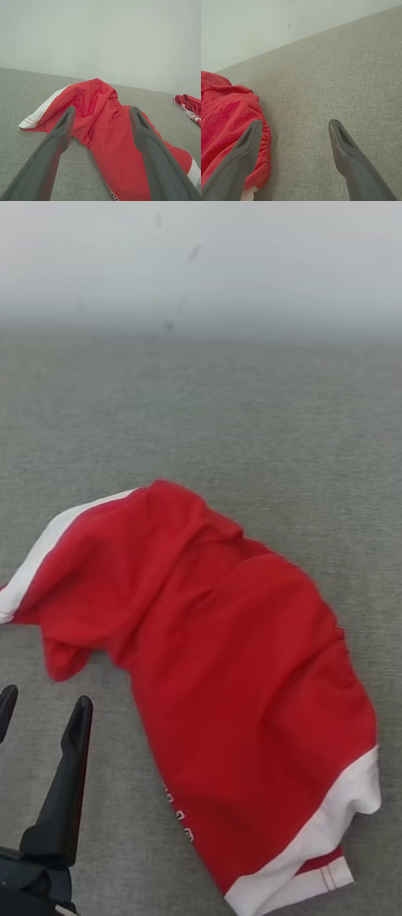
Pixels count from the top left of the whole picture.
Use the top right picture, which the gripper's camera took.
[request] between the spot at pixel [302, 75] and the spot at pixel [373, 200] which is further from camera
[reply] The spot at pixel [302, 75] is the more distant one.
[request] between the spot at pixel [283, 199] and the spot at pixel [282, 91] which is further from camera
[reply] The spot at pixel [282, 91] is the more distant one.
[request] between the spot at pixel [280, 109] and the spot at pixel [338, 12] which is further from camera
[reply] The spot at pixel [338, 12] is the more distant one.
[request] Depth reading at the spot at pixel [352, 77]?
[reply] Around 0.217 m.
